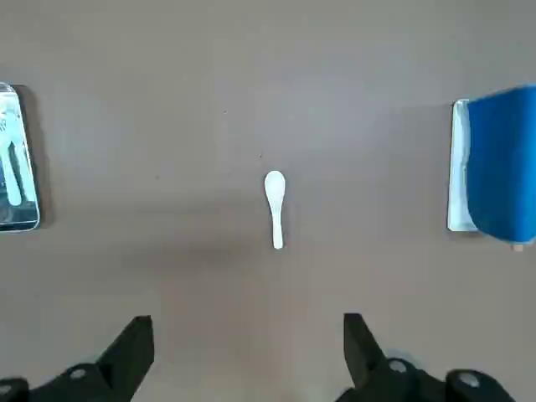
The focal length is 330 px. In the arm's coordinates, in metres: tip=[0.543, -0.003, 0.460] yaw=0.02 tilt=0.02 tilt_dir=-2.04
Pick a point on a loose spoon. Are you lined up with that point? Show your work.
Loose spoon: at (275, 208)
Going straight down, the gripper lands at: (267, 199)
Gap right in the picture: about 0.015 m
Gap up in the picture: about -0.017 m
Picture right, in the arm's axes = (cos(yaw), sin(yaw)) = (cos(0.02), sin(0.02)) = (1.000, 0.020)
Picture up, in the arm's axes = (-sin(yaw), cos(yaw)) = (-0.020, 1.000)
Move = gap right * picture right + gap up * picture up = 0.015 * (1.000, 0.020) + (-0.017) * (-0.020, 1.000) = (0.015, -0.017) m
New position = tip + move = (0.543, -0.003) + (0.015, -0.017) = (0.558, -0.020) m
Length of the move = sqrt(0.015^2 + (-0.017)^2) = 0.023 m
Lined up (within 0.02 m)? 0.023 >= 0.02, so no
